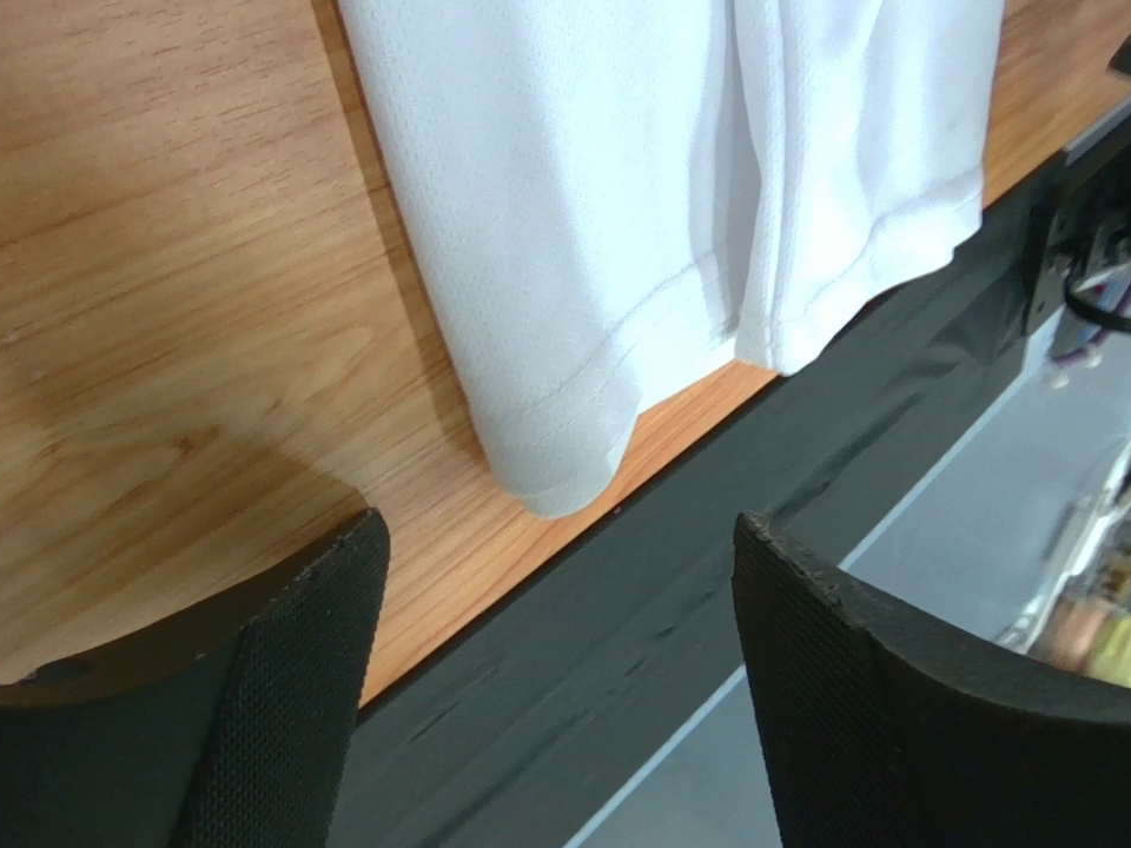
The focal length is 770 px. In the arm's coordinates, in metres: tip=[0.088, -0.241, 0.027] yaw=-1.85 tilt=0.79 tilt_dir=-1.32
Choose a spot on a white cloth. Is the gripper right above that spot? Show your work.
White cloth: at (687, 166)
Where the gripper would land: (509, 496)
Offset right in the picture ≈ 0.049 m
Offset up in the picture ≈ 0.060 m
Picture right, in the arm's axes = (cos(yaw), sin(yaw)) = (cos(-1.85), sin(-1.85)) = (-0.276, -0.961)
Picture up, in the arm's axes = (-sin(yaw), cos(yaw)) = (0.961, -0.276)
Move = offset right * picture right + offset up * picture up = 0.049 * (-0.276, -0.961) + 0.060 * (0.961, -0.276) = (0.044, -0.064) m
Goal = tip + move = (0.088, -0.241) + (0.044, -0.064) = (0.132, -0.305) m
Distance to move = sqrt(0.044^2 + (-0.064)^2) = 0.078 m
Lined up (within 0.02 m)? 0.078 >= 0.02, so no
